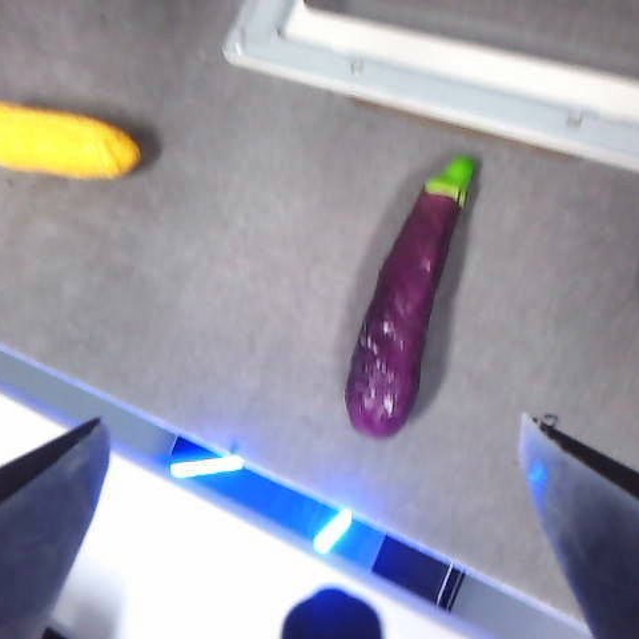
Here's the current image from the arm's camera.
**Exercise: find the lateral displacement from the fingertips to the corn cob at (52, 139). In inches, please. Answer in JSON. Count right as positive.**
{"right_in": -7.0}

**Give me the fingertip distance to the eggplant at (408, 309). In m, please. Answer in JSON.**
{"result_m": 0.203}

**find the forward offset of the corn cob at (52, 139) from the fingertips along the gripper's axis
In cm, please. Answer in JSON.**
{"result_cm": 29.7}

